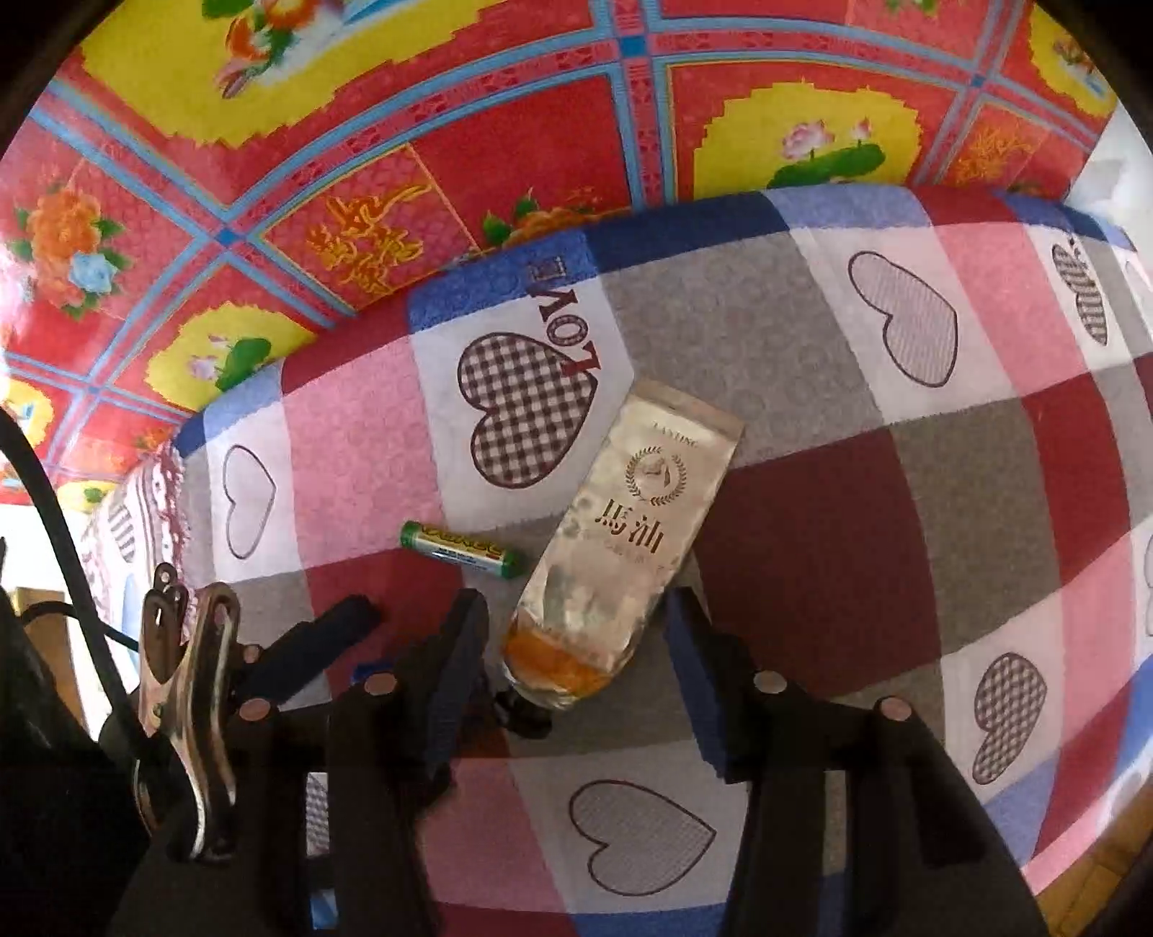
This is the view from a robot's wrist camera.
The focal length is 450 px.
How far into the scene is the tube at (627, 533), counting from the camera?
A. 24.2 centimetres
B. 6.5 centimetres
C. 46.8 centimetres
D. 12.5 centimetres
D

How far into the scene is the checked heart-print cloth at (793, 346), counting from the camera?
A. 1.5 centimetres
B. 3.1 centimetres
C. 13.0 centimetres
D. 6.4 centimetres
C

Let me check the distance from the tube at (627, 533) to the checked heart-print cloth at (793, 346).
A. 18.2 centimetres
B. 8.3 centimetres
B

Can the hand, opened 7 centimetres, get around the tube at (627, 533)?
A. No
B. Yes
B

